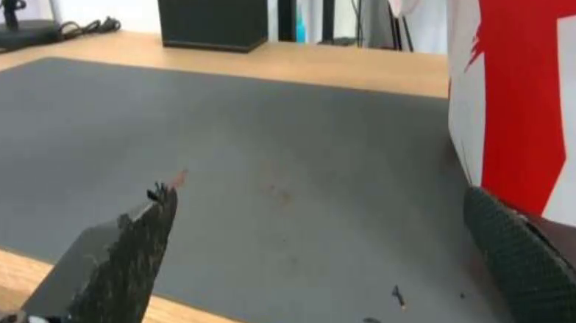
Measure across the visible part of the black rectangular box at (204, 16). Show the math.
Physical size ≈ 22.6 cm
Endpoints: (160, 16), (267, 16)
Apparent size = 267 − 160 = 107 px
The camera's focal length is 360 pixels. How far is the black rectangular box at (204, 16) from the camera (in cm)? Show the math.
Depth = focal length × physical size / apparent size = 360 × 22.6 / 107 = 76.0 cm
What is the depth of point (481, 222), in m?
0.119
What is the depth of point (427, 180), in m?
0.347
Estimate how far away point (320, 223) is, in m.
0.300
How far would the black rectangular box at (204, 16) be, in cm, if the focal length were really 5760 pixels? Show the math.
Depth = focal length × physical size / apparent size = 5760 × 22.6 / 107 = 1216.6 cm
